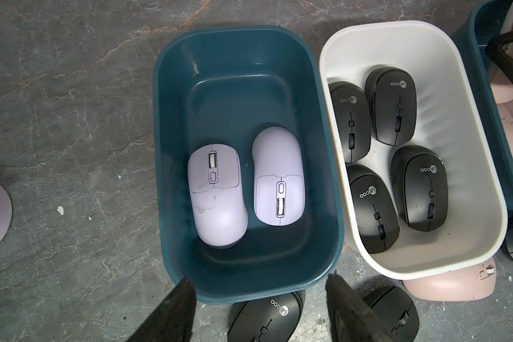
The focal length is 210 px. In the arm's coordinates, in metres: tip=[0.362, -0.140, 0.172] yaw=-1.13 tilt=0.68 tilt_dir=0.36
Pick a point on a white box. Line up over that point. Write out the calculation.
White box: pixel (434, 57)
Where the gripper would land: (252, 247)
Error right in the image ≈ 0.214 m
Error up in the image ≈ 0.207 m
Image right, in the arm's axes = (cos(yaw), sin(yaw)) = (cos(-1.13), sin(-1.13)) = (0.427, -0.904)
Image up, in the arm's axes = (-sin(yaw), cos(yaw)) = (0.904, 0.427)
Move = error right × image right + error up × image up = 0.214 × (0.427, -0.904) + 0.207 × (0.904, 0.427) = (0.279, -0.105) m
New position = tip + move = (0.362, -0.140) + (0.279, -0.105) = (0.641, -0.245) m
Length of the move = √(0.279² + (-0.105)²) = 0.298 m
Lined up before the move (within 0.02 m)? 0.298 ≥ 0.02, so no
